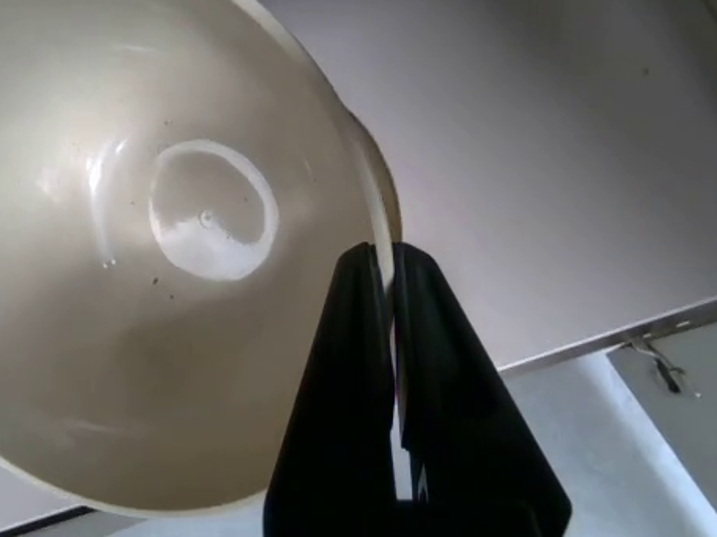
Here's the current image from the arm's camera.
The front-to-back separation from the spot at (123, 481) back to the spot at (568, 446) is 37.8 cm.
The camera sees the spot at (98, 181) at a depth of 17.9 cm.
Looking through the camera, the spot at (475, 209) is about 20.1 cm away.
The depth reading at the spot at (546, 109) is 20.1 cm.
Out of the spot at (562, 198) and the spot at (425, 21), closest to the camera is the spot at (562, 198).
